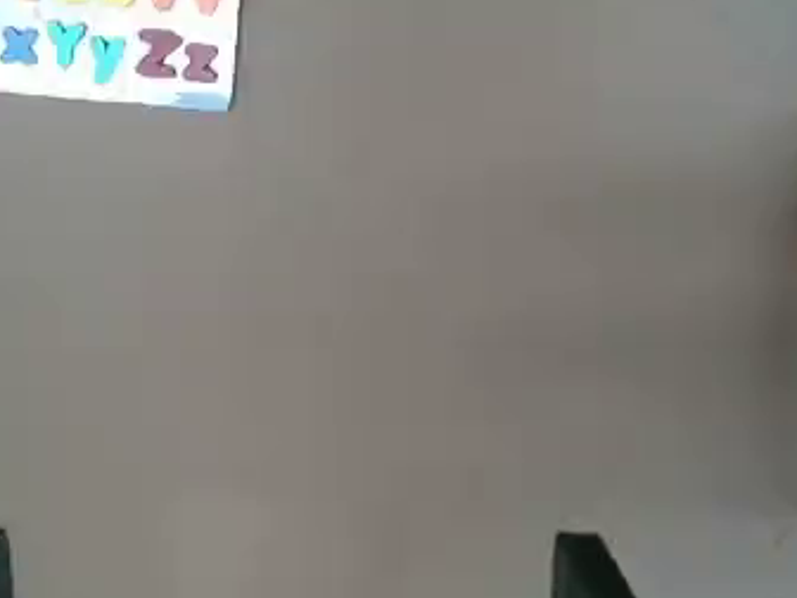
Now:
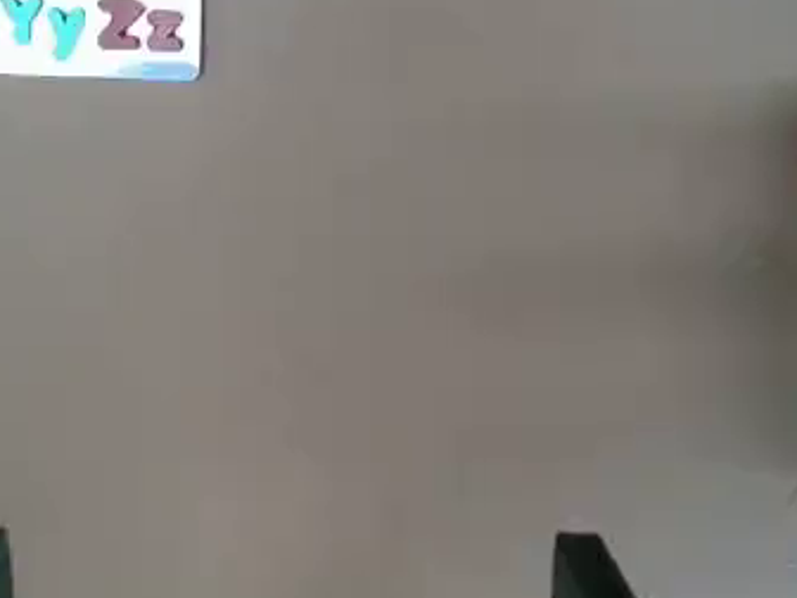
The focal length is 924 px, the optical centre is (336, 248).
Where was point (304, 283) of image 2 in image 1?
[318, 310]
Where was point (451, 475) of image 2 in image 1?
[450, 505]
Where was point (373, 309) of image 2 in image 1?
[383, 338]
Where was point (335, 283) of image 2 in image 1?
[348, 311]
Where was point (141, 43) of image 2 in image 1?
[177, 73]
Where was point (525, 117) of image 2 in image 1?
[537, 162]
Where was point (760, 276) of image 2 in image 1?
[754, 325]
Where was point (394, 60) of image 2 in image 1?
[416, 102]
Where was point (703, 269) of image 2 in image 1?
[700, 315]
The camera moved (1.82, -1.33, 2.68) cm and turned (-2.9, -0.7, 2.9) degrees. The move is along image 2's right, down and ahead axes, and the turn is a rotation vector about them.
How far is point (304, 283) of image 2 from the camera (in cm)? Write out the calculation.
Same point in image 1: (318, 310)
Lens distortion: small
Corrected for the turn = (318, 310) rotated by (2.9, 0.7, -2.9) degrees = (331, 264)
Shift in x = 331 - 304 = 27 px
Pixels from centre = 331 - 336 = -5 px
Depth = (focal length * move right - pixels from centre * move ahead) / shift = (924 * 1.82 - (-5) * 2.68) / 27 = (1681.68 - (-13.4)) / 27 = 1695.08 / 27 = 62.8 cm
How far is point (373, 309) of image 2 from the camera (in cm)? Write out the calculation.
Same point in image 1: (383, 338)
Lens distortion: small
Corrected for the turn = (383, 338) rotated by (2.9, 0.7, -2.9) degrees = (397, 288)
Shift in x = 397 - 373 = 24 px
Pixels from centre = 397 - 336 = 61 px
Depth = (focal length * move right - pixels from centre * move ahead) / shift = (924 * 1.82 - 61 * 2.68) / 24 = (1681.68 - 163.48) / 24 = 1518.2 / 24 = 63.3 cm
